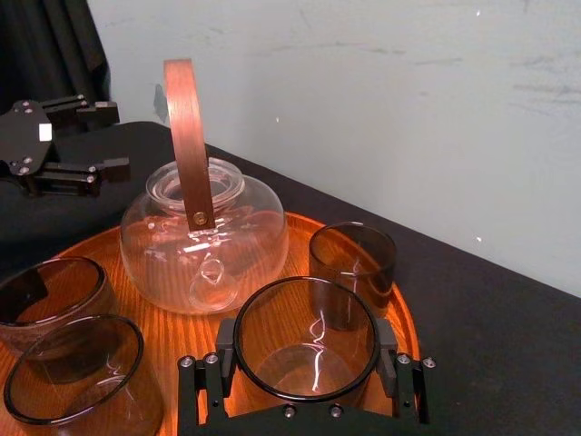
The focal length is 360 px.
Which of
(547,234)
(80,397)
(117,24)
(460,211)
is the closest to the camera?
(80,397)

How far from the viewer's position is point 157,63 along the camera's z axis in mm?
686

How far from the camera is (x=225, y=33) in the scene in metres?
0.513

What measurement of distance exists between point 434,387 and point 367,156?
31.5cm

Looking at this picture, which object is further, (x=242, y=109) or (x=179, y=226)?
(x=242, y=109)

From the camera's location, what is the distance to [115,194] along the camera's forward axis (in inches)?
19.32

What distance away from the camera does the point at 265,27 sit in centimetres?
45.5

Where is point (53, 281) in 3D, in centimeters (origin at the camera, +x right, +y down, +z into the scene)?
(-18.3, 4.4, 27.1)

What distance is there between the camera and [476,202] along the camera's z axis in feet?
1.143

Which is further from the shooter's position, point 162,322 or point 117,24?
point 117,24

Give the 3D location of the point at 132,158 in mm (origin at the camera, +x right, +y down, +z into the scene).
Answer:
(-271, -110, 603)

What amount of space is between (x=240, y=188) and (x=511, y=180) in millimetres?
241

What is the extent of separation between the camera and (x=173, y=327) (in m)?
0.283

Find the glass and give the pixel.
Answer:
(307, 350)

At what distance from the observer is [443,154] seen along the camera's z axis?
354 millimetres

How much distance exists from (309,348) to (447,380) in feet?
0.359

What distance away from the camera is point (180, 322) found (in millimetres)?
288

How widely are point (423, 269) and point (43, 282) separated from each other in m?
0.322
